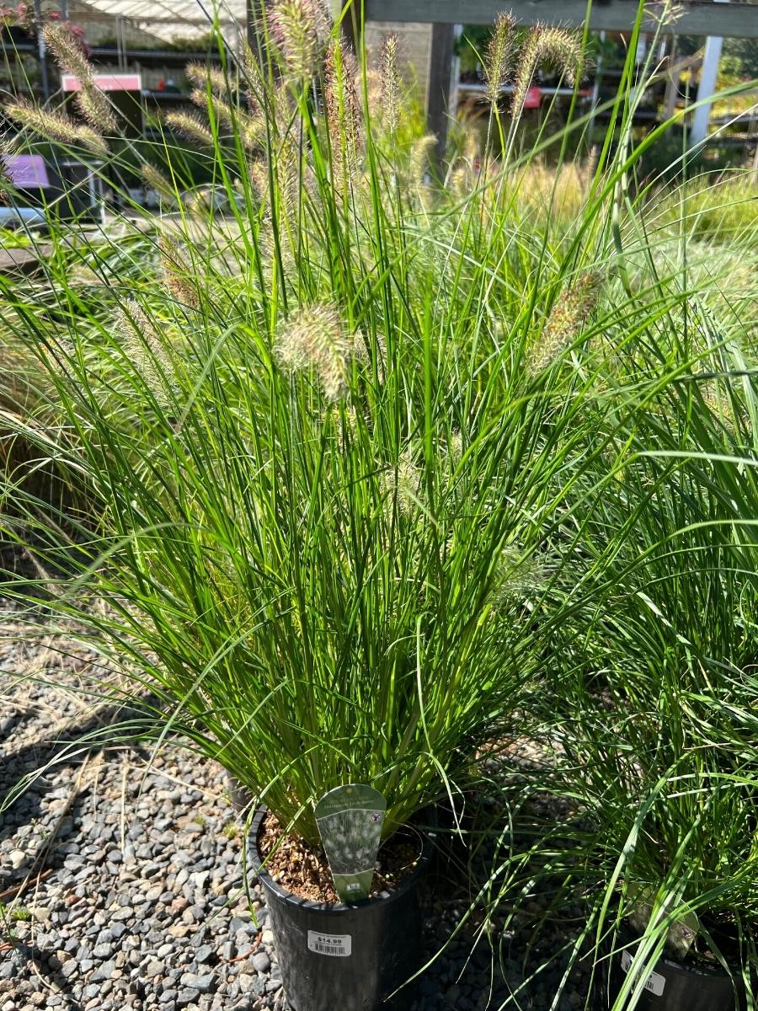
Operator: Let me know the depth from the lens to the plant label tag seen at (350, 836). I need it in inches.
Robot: approximately 52.5 in
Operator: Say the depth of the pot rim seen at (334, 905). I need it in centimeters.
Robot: approximately 138.3 cm
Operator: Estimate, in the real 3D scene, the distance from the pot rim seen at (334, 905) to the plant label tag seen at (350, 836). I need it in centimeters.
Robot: approximately 10.0 cm
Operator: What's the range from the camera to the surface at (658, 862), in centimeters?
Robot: approximately 144.5 cm
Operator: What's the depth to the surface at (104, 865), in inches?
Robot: approximately 67.7 in
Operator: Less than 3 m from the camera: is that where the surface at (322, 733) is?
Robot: yes
